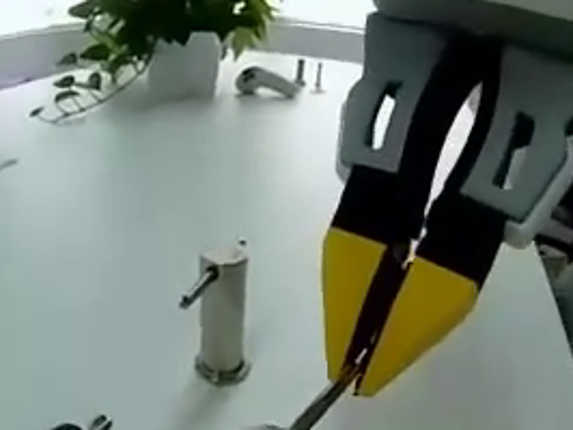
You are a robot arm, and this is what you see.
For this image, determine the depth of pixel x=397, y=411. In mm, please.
That's 192 mm.

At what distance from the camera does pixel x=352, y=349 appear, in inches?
It's roughly 5.2 in from the lens.

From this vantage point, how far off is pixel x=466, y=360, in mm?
The depth is 229 mm.

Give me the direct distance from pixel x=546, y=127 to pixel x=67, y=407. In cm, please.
Approximately 21.5 cm.

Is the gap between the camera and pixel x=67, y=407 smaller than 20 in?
yes

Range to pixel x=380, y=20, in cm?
Roughly 15.6 cm.

